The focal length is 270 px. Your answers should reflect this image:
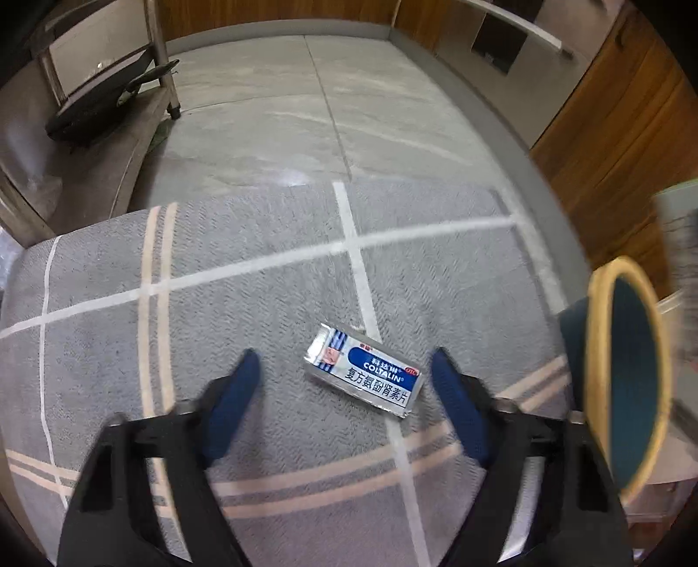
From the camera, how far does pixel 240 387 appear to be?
95 mm

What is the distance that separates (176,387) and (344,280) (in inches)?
4.37

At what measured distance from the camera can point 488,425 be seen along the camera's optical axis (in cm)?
6.5

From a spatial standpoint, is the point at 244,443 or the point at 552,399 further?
the point at 552,399

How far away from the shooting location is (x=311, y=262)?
0.493 ft

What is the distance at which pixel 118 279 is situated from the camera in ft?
0.415

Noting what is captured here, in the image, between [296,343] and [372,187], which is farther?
[372,187]

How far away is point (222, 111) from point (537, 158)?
78.6 cm

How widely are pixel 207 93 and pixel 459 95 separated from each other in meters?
0.794

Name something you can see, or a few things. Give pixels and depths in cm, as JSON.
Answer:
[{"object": "grey striped rug", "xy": [244, 305], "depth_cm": 13.6}]

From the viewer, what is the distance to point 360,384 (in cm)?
11.7

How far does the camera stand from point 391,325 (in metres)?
0.143

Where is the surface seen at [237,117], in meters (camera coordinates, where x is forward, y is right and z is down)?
(0.525, -0.265, -0.415)

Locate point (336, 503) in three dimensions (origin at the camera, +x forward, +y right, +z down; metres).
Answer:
(0.103, -0.005, 0.110)

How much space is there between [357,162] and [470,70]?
0.554 metres

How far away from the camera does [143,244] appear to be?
0.137 metres

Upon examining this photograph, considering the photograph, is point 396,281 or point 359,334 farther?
point 396,281

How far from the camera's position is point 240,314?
0.134m
